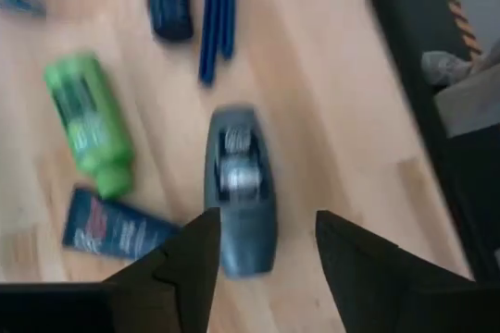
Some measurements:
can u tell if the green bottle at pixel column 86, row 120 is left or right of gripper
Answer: Left
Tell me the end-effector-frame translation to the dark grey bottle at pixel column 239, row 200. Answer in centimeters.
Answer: 1.2 centimetres to the left, 2.3 centimetres down and 6.4 centimetres forward
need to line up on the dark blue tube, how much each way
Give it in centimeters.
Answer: 9.7 centimetres to the left and 5.1 centimetres down
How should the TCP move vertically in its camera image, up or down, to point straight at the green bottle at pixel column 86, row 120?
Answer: Up
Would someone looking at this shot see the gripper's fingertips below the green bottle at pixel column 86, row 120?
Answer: Yes
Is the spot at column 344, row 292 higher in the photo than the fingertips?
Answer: No
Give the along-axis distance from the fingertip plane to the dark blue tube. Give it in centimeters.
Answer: About 8.0 centimetres
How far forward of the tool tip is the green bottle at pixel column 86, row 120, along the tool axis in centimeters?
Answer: About 10.0 centimetres
